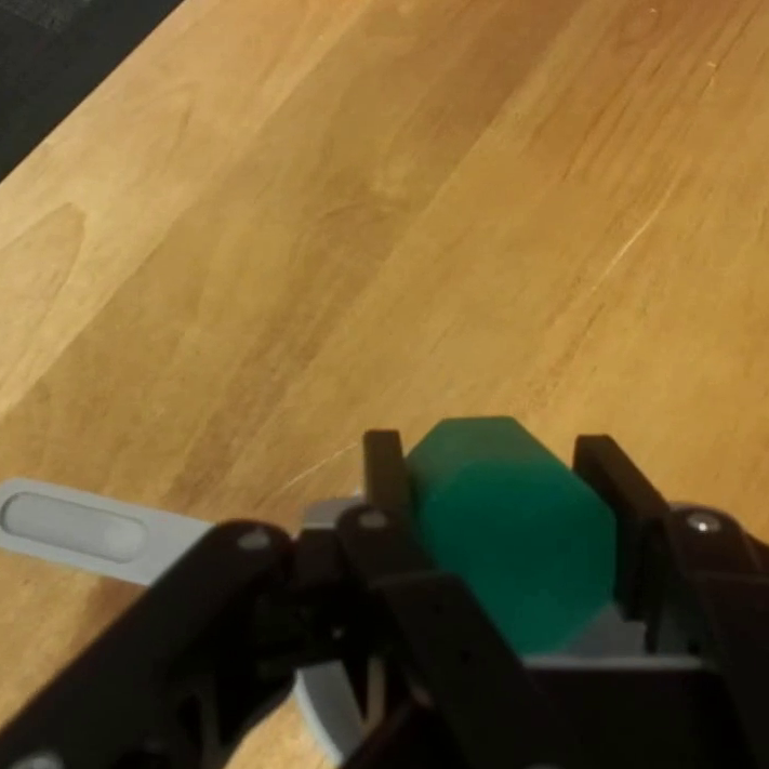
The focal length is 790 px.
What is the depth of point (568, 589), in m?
0.142
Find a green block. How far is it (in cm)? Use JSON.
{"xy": [516, 522], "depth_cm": 14.2}
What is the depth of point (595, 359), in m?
0.277
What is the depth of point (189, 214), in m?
0.306
